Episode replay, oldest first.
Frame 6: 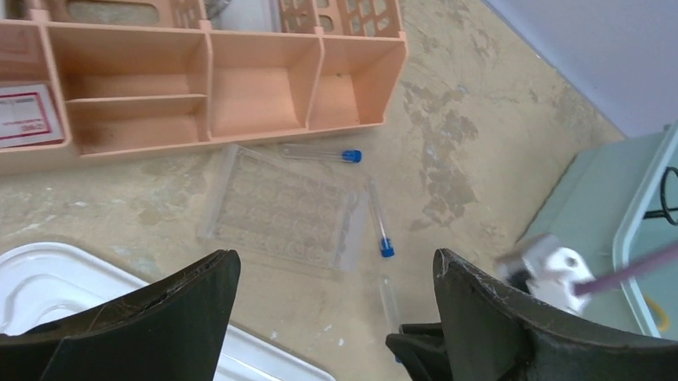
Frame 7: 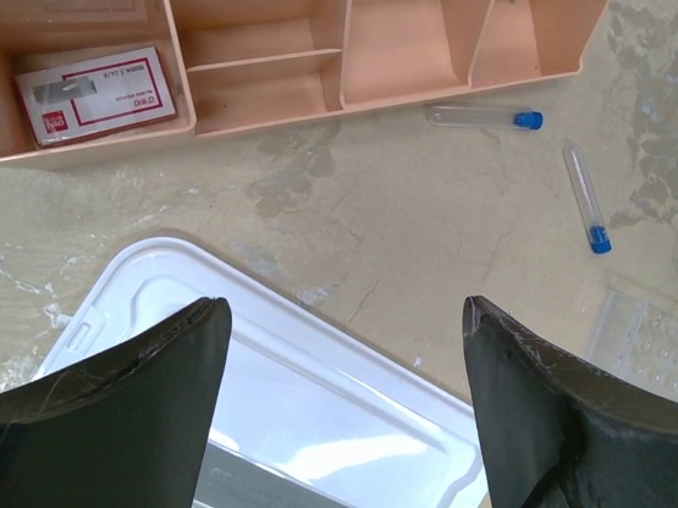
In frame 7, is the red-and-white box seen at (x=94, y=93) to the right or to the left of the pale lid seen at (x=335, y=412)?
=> left
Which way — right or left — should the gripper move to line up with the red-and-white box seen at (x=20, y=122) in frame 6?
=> left
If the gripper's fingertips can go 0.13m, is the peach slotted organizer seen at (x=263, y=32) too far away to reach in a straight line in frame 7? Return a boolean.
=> true
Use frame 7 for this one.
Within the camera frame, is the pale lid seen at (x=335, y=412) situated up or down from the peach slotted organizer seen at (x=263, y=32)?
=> down
